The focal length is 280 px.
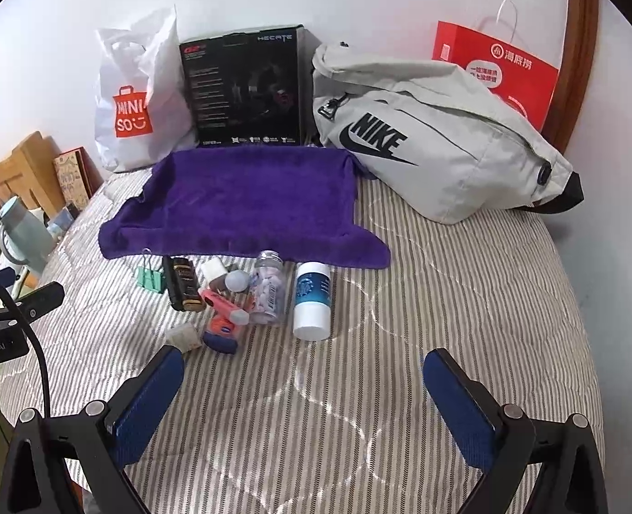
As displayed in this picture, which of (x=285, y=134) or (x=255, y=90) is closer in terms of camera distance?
(x=255, y=90)

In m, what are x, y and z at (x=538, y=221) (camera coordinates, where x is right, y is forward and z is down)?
(0.413, 0.400, -0.070)

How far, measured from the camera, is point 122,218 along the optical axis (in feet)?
1.117

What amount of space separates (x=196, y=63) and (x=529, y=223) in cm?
65.0

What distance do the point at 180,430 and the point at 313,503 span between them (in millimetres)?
140

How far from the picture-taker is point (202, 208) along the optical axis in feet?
1.297

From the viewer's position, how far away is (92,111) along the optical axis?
1.718ft

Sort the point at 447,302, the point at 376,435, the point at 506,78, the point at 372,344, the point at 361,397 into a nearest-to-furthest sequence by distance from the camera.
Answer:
the point at 376,435, the point at 361,397, the point at 372,344, the point at 447,302, the point at 506,78

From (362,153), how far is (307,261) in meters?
0.199

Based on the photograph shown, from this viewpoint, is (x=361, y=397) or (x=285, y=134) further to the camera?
(x=285, y=134)

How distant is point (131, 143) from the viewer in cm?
42.4

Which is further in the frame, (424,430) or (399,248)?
(399,248)

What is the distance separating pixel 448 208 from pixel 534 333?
0.678 feet

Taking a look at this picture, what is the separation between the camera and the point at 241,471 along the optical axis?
0.612ft

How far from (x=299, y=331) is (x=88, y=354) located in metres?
0.268

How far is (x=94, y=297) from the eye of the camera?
0.299 m

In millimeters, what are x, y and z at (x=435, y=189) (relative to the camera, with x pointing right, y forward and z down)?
(158, 342, -90)

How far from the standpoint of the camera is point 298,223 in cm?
37.3

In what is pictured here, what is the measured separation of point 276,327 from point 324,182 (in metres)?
0.246

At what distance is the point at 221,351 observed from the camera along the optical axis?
0.255 m

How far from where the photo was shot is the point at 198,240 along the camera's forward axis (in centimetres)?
32.3

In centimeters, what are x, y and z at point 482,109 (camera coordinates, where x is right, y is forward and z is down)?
(20.0, 25.9, -17.7)

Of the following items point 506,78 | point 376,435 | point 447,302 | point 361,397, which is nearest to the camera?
point 376,435
